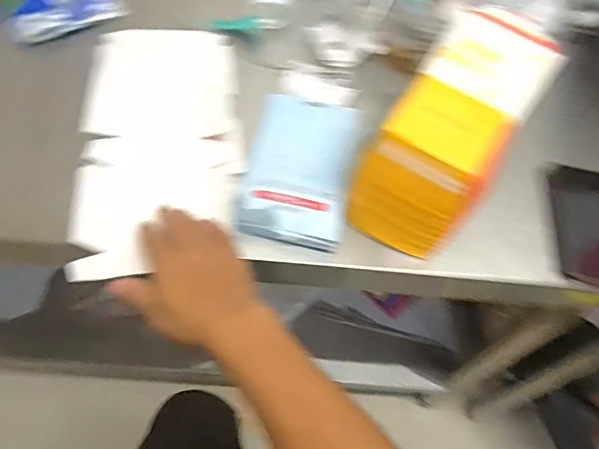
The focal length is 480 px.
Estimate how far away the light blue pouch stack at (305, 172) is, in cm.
56.9
